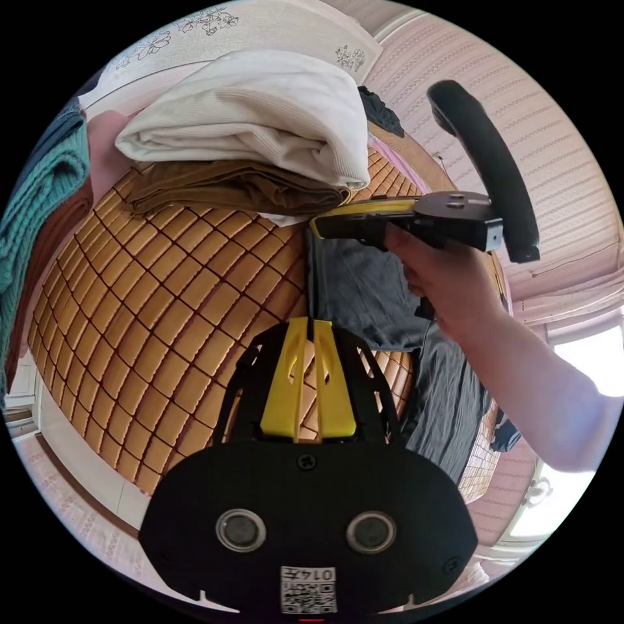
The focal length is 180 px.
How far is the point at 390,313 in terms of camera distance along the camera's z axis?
10.57 inches

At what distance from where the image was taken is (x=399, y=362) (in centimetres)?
26.2

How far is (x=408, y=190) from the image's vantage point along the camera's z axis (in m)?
0.423

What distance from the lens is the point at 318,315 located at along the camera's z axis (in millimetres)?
207

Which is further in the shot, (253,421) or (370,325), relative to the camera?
(370,325)

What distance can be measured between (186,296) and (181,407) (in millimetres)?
107

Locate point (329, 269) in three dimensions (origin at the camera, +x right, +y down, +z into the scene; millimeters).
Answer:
(20, -64, 231)

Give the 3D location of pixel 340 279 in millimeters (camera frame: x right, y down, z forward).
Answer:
(36, -53, 238)

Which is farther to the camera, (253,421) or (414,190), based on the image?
(414,190)

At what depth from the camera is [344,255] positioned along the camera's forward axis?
249 millimetres

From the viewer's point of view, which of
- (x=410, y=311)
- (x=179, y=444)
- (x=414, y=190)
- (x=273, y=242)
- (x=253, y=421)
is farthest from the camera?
(x=414, y=190)

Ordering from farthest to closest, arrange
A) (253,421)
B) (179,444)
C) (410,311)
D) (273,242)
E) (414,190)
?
(414,190)
(410,311)
(273,242)
(179,444)
(253,421)

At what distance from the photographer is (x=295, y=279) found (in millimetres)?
207

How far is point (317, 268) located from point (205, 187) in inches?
6.27

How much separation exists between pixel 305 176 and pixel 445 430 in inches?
20.69

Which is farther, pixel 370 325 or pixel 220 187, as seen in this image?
pixel 370 325

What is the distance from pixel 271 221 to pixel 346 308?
145 mm

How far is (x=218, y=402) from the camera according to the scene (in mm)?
149

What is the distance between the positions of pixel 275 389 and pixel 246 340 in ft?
0.357

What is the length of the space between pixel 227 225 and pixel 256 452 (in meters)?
0.216

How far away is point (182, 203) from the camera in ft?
0.441

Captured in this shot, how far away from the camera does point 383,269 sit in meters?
0.279

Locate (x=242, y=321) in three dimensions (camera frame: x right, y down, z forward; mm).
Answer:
(-71, 2, 174)
